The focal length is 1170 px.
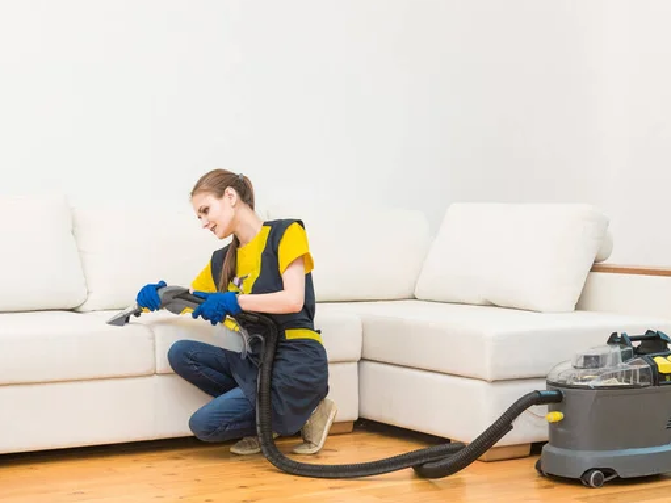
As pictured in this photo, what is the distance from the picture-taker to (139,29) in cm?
453

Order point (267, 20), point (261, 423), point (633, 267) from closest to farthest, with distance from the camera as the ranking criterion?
1. point (261, 423)
2. point (633, 267)
3. point (267, 20)

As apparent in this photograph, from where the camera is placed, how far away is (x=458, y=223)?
4.42 metres

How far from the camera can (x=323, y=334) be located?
3.83 meters

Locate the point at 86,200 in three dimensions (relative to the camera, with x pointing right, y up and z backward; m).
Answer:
(-0.95, 0.19, -4.43)

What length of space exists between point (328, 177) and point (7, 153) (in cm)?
136

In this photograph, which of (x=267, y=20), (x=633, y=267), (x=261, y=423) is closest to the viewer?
(x=261, y=423)

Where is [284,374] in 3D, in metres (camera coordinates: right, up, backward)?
(-0.15, -0.36, -3.43)

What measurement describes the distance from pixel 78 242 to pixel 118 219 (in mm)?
163

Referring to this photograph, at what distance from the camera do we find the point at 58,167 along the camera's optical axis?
439cm

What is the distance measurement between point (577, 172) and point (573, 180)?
44mm

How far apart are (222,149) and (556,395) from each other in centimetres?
203

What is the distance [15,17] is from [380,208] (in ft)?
5.22

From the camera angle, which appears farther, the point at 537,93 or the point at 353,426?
the point at 537,93

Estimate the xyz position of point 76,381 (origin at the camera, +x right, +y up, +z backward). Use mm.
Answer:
(-767, -385, -3453)

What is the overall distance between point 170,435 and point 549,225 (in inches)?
58.5

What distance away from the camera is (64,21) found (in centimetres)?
438

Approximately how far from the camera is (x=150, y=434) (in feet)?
11.7

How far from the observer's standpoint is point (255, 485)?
10.4 ft

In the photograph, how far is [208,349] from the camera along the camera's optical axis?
140 inches

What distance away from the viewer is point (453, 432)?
139 inches

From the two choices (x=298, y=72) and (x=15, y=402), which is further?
(x=298, y=72)
